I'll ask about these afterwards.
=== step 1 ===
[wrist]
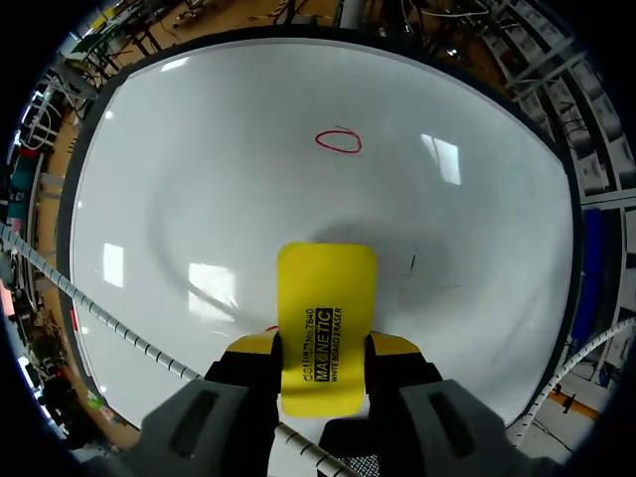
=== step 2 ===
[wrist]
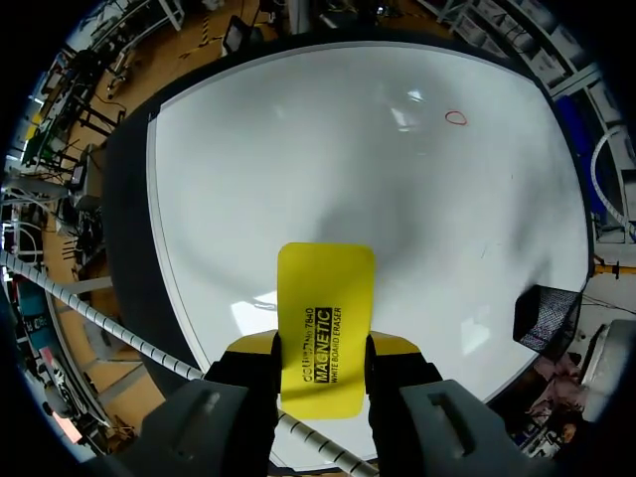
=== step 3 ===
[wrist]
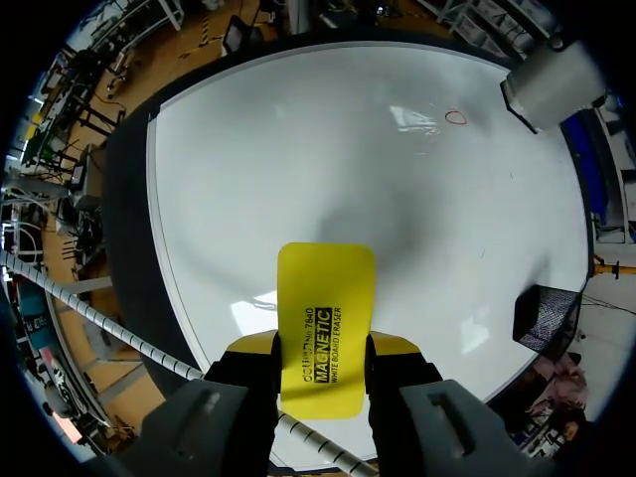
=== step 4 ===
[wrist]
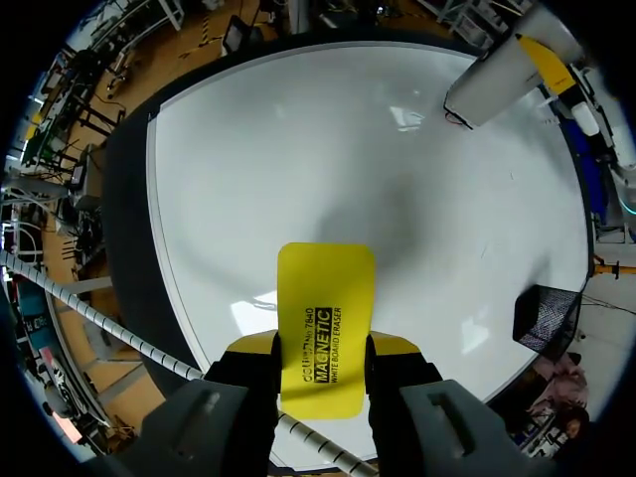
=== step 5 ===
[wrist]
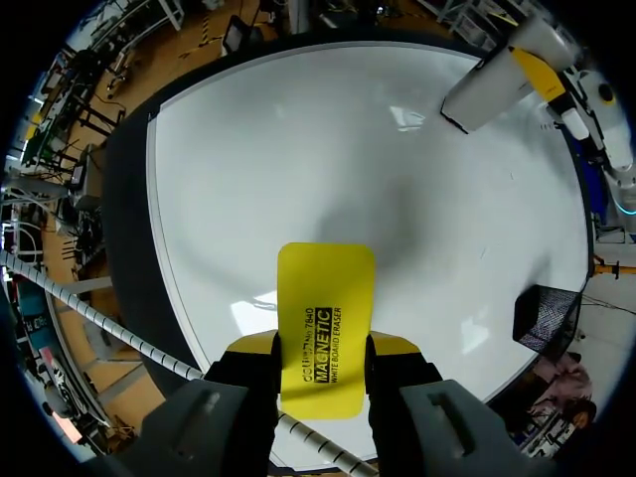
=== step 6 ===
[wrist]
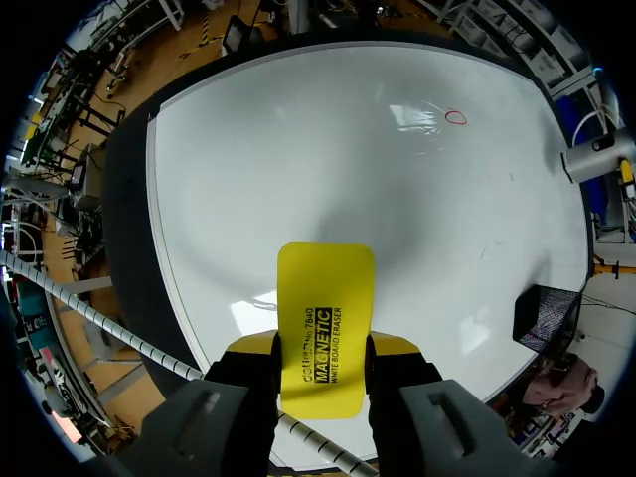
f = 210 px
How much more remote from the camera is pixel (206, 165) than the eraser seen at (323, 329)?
8.7 cm.
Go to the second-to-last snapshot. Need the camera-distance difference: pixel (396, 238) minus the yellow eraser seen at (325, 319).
9.2 cm.
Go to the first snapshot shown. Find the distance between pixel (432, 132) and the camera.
16.2 cm.
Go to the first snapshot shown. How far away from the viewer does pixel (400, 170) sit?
15.9 cm.
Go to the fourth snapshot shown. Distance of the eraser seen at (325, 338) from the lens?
9.2 cm.
